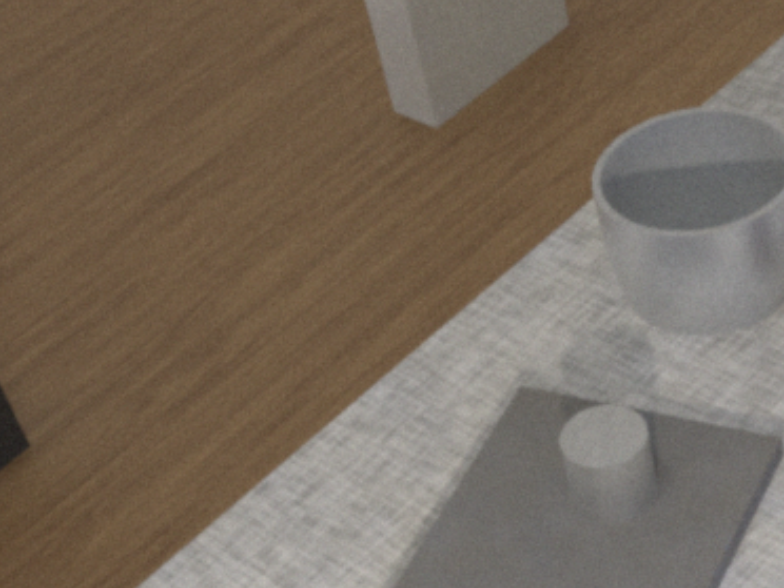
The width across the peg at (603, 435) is 1.8 in.
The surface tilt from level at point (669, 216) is 79°.
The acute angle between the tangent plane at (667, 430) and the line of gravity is 90°.
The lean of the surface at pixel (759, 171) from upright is 4°.
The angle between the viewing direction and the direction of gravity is 51°.
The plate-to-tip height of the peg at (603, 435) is 1.7 in.
